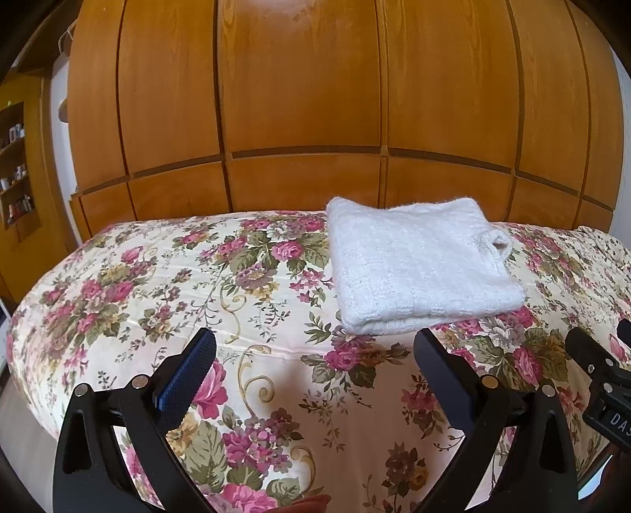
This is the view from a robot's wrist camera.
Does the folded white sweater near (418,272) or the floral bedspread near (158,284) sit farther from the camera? floral bedspread
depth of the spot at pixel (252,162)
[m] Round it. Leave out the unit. 0.54
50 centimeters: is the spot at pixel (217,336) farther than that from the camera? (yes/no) no
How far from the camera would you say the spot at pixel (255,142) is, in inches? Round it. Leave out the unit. 20
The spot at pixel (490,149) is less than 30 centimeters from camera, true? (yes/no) no
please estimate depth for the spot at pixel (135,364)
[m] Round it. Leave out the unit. 0.20
